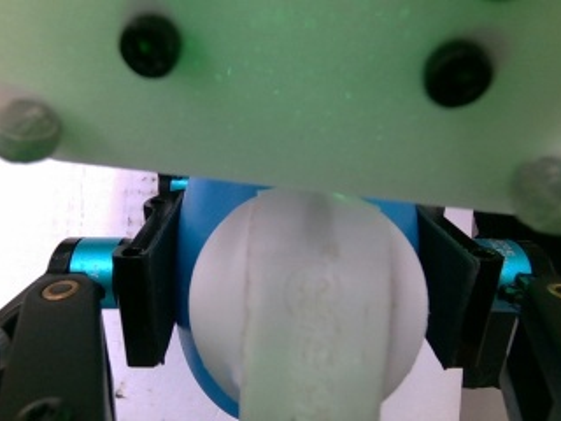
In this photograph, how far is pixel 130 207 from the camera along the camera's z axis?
29.0 cm

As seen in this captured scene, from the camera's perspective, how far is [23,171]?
28.9 centimetres

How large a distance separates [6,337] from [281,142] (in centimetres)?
6.0

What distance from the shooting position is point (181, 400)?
287 millimetres

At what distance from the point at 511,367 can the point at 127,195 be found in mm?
274

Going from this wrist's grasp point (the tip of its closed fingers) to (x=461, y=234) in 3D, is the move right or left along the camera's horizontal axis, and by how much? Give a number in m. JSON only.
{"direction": "right", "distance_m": 0.038}

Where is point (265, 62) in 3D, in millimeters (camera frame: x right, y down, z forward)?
(-2, -18, 46)

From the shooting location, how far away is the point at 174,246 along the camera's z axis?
0.09 meters

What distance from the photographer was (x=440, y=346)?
87 millimetres

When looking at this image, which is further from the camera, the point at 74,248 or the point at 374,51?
the point at 74,248

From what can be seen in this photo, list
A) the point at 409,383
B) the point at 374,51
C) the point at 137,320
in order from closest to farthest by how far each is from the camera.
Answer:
the point at 374,51 → the point at 137,320 → the point at 409,383

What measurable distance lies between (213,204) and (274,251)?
0.03 m

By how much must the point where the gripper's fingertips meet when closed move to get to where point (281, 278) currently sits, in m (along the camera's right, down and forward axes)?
(-0.002, 0.003, -0.056)

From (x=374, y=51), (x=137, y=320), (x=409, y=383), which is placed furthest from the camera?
(x=409, y=383)

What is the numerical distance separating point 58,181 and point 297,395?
29.8cm

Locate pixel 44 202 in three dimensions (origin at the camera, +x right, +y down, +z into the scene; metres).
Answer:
(-0.187, -0.006, 0.289)

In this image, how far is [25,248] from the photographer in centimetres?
28.8

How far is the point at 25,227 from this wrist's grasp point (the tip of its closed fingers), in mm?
269

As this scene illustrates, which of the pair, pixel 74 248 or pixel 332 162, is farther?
pixel 74 248

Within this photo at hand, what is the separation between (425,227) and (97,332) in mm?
74

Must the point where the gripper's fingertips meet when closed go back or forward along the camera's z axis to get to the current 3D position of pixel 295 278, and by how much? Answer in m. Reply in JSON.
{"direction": "back", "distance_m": 0.056}

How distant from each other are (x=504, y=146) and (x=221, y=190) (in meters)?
0.05

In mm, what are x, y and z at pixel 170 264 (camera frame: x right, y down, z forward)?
(-26, 13, 88)

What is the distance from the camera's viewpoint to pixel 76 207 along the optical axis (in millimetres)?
290

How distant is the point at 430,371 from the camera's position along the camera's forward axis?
0.959 ft

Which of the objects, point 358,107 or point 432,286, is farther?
point 432,286

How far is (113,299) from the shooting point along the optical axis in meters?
0.08
